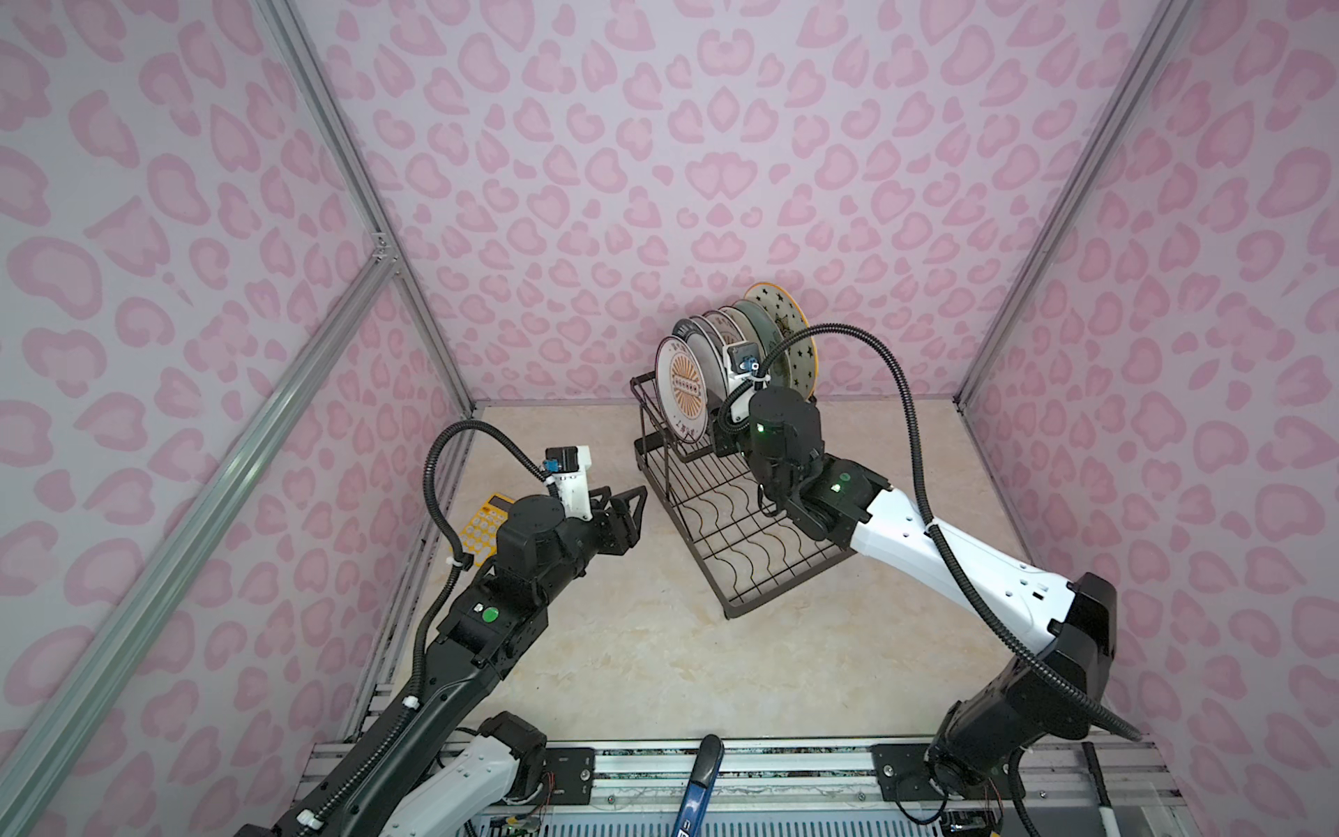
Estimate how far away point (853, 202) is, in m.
0.925
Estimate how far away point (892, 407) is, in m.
1.226
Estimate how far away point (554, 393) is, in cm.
125.2
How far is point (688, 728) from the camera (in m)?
0.796
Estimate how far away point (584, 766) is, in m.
0.753
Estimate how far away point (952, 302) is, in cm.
107.2
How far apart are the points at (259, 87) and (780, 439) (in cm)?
82.6
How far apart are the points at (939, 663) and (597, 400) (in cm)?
88.2
